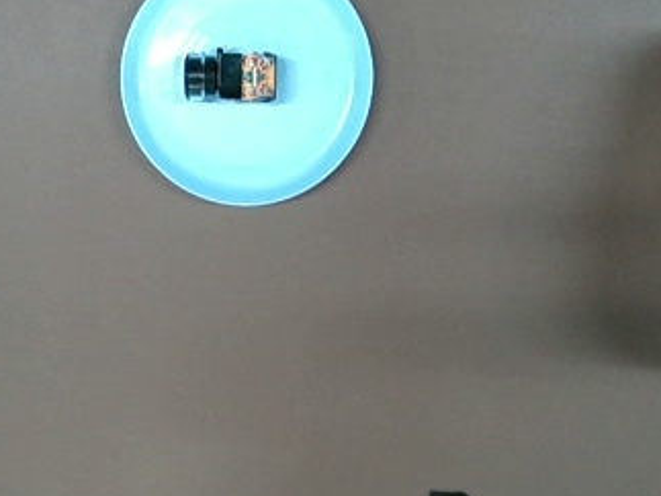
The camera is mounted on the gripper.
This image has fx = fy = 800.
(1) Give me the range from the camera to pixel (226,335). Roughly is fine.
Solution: 0.63 metres.
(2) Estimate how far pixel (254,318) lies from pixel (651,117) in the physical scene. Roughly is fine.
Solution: 0.33 metres.
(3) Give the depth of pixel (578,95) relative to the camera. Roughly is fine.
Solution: 0.61 metres.
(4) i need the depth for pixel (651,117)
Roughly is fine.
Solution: 0.61 metres.
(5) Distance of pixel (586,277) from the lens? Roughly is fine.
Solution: 0.63 metres.
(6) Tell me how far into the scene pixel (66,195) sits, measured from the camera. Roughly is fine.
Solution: 0.60 metres.
